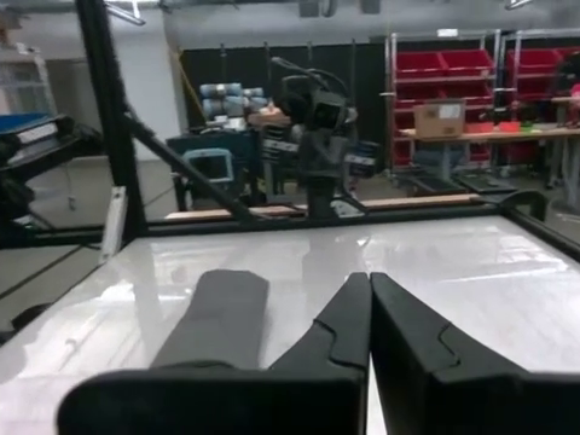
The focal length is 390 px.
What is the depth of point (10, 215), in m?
0.740
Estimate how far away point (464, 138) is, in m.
2.621
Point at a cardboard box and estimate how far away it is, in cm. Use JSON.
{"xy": [439, 116], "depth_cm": 263.2}
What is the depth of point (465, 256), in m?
0.601
